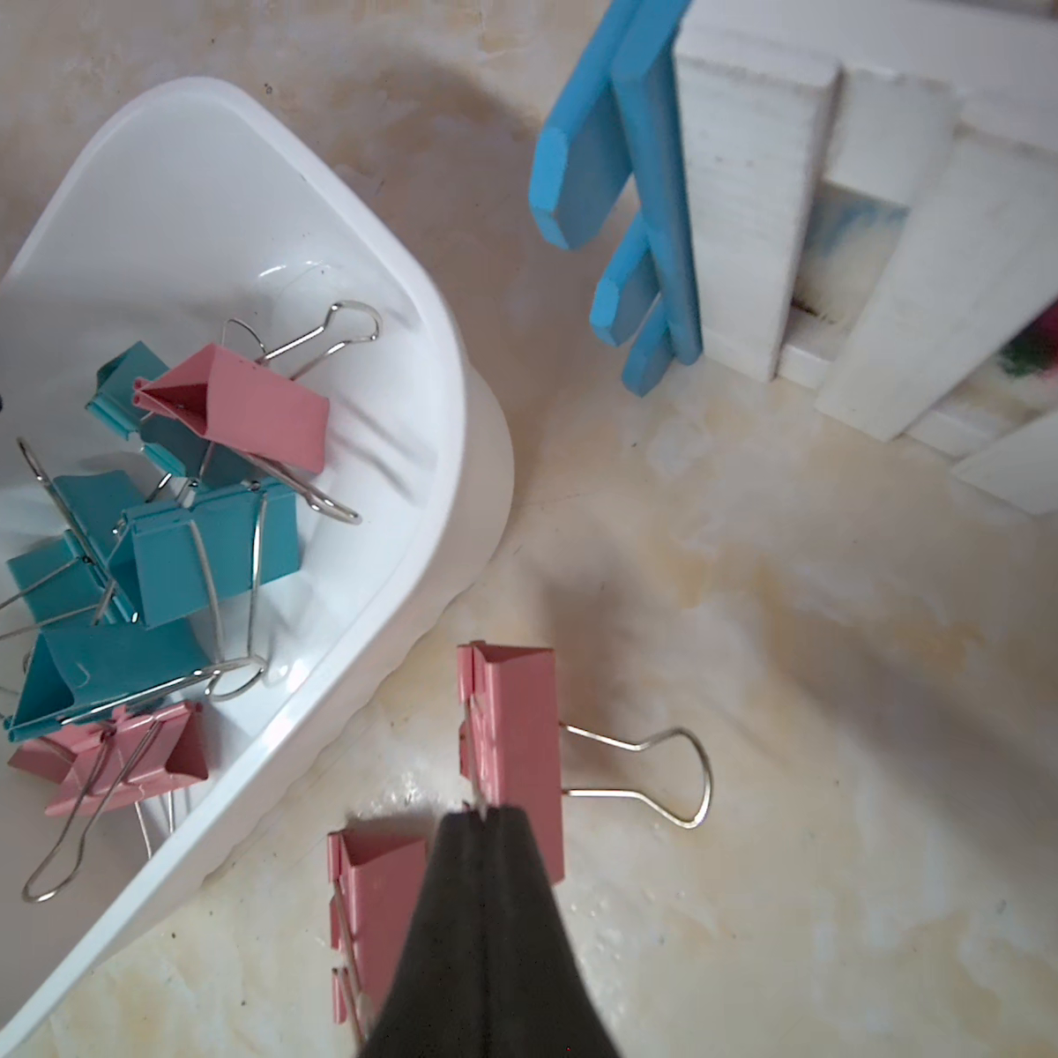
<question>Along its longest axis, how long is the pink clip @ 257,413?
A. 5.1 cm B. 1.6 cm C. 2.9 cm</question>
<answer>A</answer>
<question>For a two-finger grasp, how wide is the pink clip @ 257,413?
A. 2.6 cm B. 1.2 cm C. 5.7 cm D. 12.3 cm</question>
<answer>A</answer>
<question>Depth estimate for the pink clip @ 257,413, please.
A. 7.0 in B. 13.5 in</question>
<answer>A</answer>
